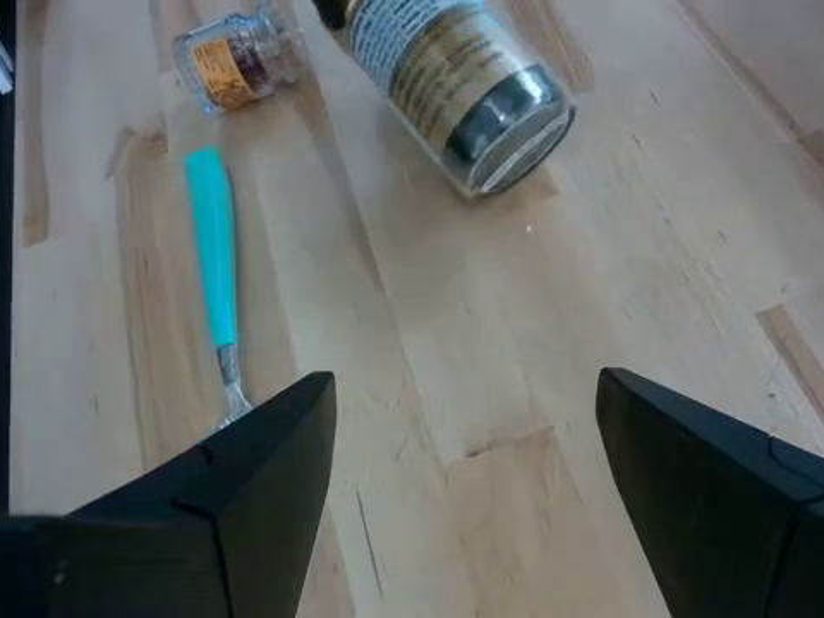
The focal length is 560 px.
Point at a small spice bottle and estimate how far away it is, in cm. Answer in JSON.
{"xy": [237, 50], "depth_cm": 27.3}
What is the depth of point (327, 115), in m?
0.291
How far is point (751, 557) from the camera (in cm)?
6.5
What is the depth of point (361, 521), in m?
0.211
